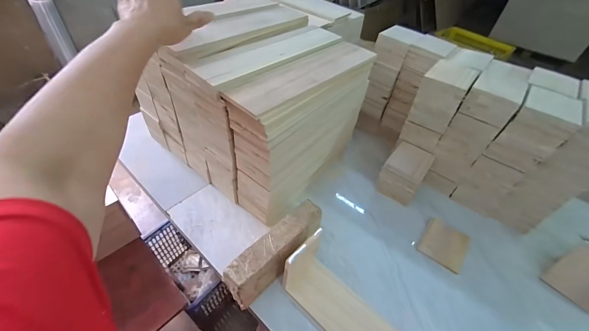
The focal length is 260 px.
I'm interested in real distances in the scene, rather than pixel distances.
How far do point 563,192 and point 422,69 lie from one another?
0.393 m

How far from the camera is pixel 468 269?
54.8 cm

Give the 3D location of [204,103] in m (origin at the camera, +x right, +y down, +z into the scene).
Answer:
(-0.159, -0.109, 0.462)

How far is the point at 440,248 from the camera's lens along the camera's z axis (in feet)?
1.914

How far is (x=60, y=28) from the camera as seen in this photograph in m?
1.643

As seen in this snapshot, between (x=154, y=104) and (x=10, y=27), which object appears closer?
(x=154, y=104)

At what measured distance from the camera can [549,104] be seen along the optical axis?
19.55 inches

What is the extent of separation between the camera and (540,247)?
0.589 metres

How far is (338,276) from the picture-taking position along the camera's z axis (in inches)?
20.58

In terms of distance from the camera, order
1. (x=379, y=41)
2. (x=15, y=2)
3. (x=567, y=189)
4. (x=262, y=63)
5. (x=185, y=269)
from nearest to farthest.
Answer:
(x=262, y=63) → (x=567, y=189) → (x=379, y=41) → (x=185, y=269) → (x=15, y=2)

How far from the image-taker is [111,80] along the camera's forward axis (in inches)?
10.34

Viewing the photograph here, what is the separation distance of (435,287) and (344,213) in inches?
9.15

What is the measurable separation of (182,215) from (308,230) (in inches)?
12.02

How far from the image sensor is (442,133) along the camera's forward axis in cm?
61.4

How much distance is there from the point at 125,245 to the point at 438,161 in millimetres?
899

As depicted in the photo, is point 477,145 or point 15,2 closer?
point 477,145

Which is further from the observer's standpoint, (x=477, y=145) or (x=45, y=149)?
(x=477, y=145)

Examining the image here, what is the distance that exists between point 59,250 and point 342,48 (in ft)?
1.793

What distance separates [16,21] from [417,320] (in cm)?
252.7

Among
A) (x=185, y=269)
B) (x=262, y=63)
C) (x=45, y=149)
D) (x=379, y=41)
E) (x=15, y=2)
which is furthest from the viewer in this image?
(x=15, y=2)

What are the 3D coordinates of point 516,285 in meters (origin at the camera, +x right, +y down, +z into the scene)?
(0.452, 0.244, 0.536)

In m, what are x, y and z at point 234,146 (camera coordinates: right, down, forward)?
(-0.112, -0.035, 0.491)

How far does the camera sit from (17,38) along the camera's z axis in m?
1.659
